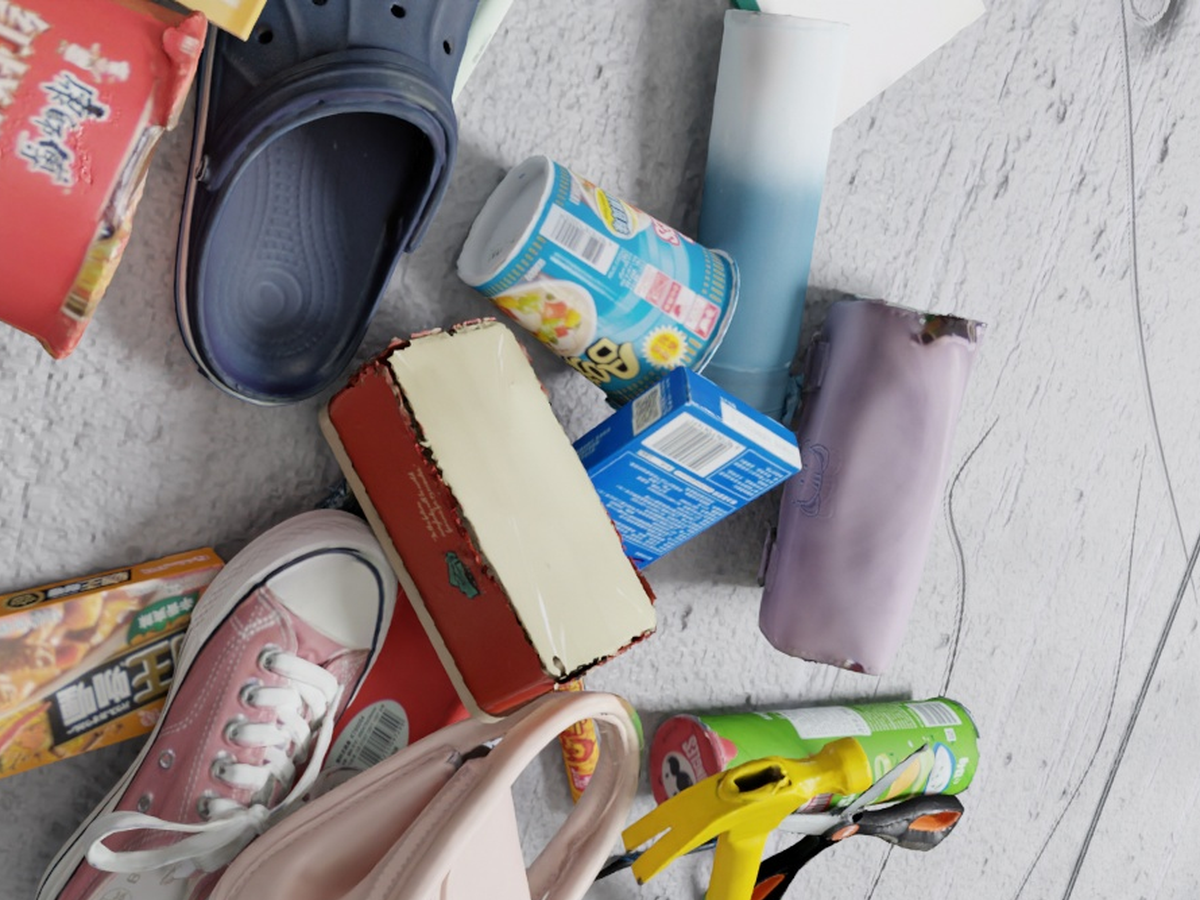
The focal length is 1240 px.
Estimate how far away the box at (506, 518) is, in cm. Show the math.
Opposite edges: (391, 342), (570, 679)
Physical span parallel to the image plane ~ 17.3 cm
Apparent span = sqrt((570 - 391)**2 + (679 - 342)**2) = 382 px
Depth = focal length * physical span / apparent span = 1240 * 17.3 / 382 = 56.2 cm
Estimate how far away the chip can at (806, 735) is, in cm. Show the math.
Opposite edges: (648, 766), (977, 745)
Physical span parallel to the image plane ~ 21.6 cm
Apparent span = sqrt((977 - 648)**2 + (766 - 745)**2) = 330 px
Depth = focal length * physical span / apparent span = 1240 * 21.6 / 330 = 81.2 cm
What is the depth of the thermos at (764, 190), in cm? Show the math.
Opposite edges: (791, 15), (738, 398)
Physical span parallel to the image plane ~ 20.5 cm
Apparent span = sqrt((791 - 738)**2 + (398 - 15)**2) = 387 px
Depth = focal length * physical span / apparent span = 1240 * 20.5 / 387 = 65.7 cm
